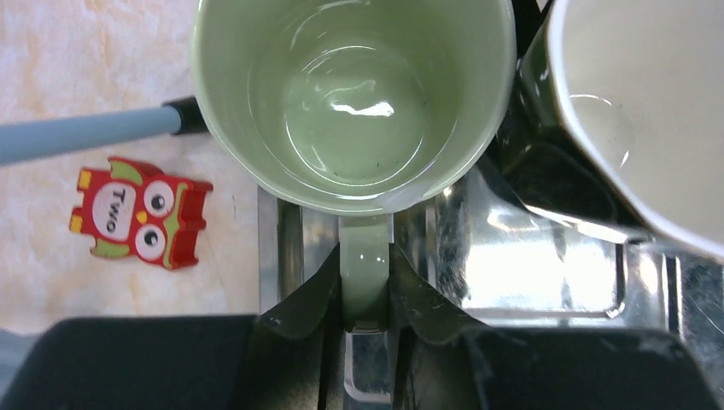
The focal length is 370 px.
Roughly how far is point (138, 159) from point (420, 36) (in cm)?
17.6

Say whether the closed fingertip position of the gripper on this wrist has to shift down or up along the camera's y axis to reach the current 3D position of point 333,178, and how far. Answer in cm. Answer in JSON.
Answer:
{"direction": "up", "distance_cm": 3.0}

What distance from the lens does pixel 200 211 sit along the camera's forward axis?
7.98 inches

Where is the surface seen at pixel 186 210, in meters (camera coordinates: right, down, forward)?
(-0.095, 0.003, 0.192)

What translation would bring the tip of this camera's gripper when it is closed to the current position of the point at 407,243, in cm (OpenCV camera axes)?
(2.0, 0.0, 3.6)

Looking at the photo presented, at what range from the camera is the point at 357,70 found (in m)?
0.144

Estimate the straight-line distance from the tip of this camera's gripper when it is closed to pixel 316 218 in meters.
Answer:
0.053

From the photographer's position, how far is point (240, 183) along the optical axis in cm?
20.2

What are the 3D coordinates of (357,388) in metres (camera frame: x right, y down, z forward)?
(-0.006, 0.094, 0.188)

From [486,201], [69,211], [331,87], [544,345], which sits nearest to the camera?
[544,345]

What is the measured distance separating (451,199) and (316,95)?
0.270 ft

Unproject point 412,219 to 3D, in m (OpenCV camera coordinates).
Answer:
(0.022, 0.007, 0.185)

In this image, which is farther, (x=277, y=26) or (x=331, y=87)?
(x=331, y=87)

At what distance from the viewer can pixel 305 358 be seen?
57mm

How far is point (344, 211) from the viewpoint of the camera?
9.9 centimetres

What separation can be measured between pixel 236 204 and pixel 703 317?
0.753ft

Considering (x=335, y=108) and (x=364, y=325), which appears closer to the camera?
(x=364, y=325)

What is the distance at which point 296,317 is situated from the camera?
0.077 m

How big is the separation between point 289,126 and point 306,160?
0.014 metres

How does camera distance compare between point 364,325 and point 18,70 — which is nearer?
point 364,325

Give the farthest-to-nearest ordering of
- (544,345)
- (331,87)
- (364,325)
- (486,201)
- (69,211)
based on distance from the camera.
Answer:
(69,211), (486,201), (331,87), (364,325), (544,345)

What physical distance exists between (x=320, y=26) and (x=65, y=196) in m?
0.198

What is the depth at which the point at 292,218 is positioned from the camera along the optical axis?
0.633ft

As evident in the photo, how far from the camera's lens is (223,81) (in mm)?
107

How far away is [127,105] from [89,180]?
0.050 m

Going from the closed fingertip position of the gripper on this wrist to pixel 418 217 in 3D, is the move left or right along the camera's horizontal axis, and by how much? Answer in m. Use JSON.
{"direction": "right", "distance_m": 0.025}

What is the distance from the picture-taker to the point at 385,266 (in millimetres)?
111
